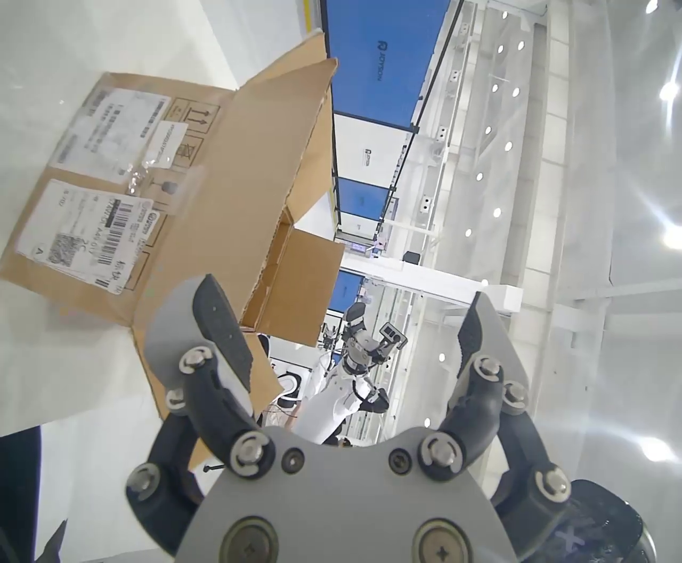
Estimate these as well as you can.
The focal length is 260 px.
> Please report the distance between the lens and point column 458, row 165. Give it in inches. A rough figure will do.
247 in.
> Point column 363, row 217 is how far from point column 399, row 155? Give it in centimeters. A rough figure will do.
Best guess: 197 cm.
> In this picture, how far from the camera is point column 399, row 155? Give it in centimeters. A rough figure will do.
Somewhere near 335 cm.
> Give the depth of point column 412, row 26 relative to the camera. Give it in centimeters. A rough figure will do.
Depth: 186 cm.
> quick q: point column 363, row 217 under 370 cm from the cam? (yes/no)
no
